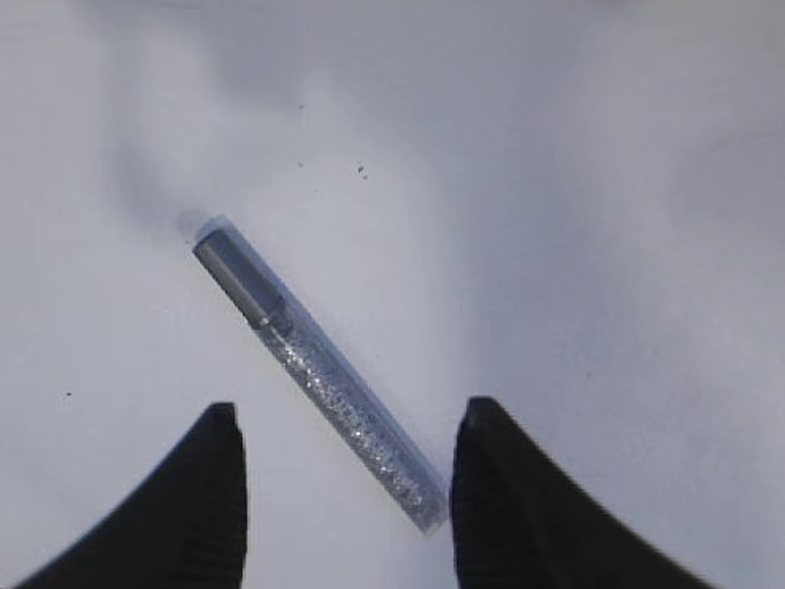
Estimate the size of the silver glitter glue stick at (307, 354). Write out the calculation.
Actual size ≈ 13.8 cm
Opposite edges: (191, 213), (445, 520)
Apparent size = √((445 - 191)² + (520 - 213)²) = 398 px
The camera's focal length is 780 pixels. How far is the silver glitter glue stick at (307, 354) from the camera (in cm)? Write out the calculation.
Depth = focal length × actual size / apparent size = 780 × 13.8 / 398 = 27.0 cm
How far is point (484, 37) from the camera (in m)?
0.24
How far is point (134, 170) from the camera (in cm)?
24.2
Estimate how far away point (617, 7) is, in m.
0.24
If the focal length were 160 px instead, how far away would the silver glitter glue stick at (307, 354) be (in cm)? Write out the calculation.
Depth = focal length × actual size / apparent size = 160 × 13.8 / 398 = 5.5 cm
